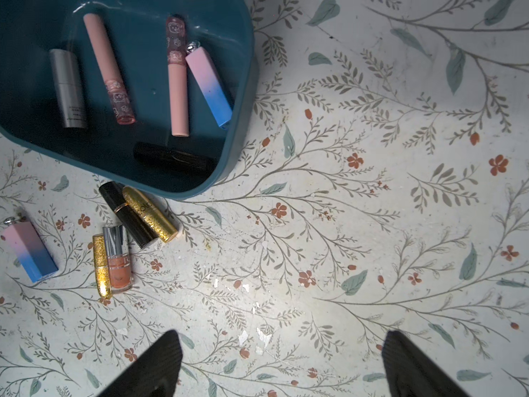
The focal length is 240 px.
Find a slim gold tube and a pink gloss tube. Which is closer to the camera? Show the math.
Slim gold tube: pixel (98, 240), depth ~ 27.7 cm
Pink gloss tube: pixel (94, 22), depth ~ 23.8 cm
Compare the depths: 23.8 < 27.7
Closer: pink gloss tube
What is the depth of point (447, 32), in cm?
21.5
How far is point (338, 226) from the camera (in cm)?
25.0
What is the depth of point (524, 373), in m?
0.24
